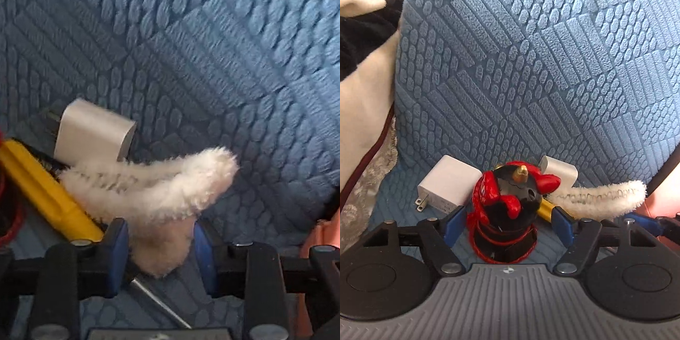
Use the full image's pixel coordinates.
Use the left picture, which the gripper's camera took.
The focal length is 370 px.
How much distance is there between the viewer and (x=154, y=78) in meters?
0.210

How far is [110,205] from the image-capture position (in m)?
0.193

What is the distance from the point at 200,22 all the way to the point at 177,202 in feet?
0.301

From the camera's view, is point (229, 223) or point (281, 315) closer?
point (281, 315)

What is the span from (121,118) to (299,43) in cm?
11.4

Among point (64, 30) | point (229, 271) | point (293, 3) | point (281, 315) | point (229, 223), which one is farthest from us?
point (229, 223)

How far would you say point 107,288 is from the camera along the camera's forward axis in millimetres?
91

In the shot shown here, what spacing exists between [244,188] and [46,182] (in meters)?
0.121

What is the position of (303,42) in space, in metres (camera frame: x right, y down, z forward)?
(0.066, -0.061, 0.167)

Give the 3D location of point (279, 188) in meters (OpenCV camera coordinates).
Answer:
(0.067, 0.012, 0.222)

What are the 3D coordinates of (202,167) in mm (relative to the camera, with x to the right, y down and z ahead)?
(14, -1, 159)

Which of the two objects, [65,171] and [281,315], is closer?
[281,315]

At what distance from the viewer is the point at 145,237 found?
0.187 meters

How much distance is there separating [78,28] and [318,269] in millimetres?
180

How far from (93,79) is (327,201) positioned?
162mm

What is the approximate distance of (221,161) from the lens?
6.25 inches

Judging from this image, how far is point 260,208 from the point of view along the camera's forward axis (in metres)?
0.233

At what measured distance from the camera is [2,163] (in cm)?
20.6

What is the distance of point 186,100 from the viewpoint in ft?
0.694

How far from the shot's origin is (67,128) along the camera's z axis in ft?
0.724

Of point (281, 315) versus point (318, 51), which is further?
point (318, 51)

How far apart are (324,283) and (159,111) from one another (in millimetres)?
164

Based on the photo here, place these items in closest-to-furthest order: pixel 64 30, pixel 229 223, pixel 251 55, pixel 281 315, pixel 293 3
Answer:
pixel 281 315
pixel 293 3
pixel 251 55
pixel 64 30
pixel 229 223
